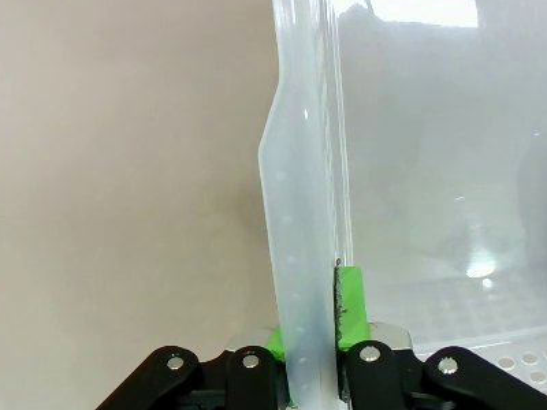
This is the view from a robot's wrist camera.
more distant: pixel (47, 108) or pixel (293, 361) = pixel (47, 108)
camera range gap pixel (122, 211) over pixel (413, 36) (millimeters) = 56
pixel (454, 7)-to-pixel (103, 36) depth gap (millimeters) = 29
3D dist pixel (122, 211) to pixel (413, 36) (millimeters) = 155
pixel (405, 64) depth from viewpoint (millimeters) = 183
